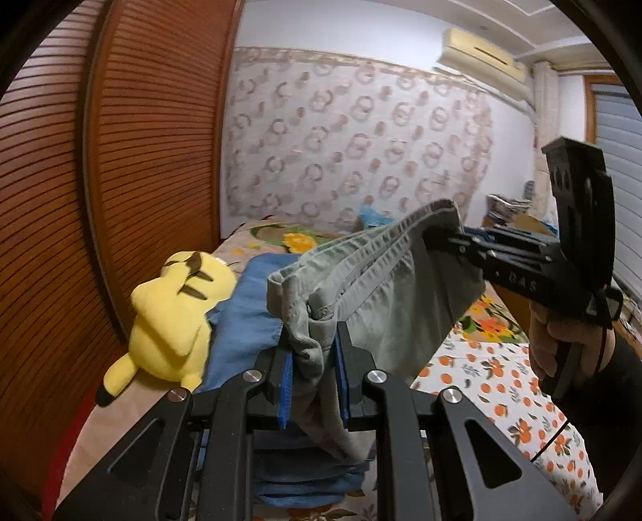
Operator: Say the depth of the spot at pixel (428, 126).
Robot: approximately 63.9in
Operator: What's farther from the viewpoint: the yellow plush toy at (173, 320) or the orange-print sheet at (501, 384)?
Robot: the yellow plush toy
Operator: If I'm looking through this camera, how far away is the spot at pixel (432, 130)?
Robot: approximately 64.3in
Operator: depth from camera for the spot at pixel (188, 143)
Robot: approximately 30.1in
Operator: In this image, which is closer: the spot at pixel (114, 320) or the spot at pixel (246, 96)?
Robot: the spot at pixel (114, 320)
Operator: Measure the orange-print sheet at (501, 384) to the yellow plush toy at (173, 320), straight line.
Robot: approximately 24.4in
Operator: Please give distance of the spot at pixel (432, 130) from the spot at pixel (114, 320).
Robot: approximately 90.9in
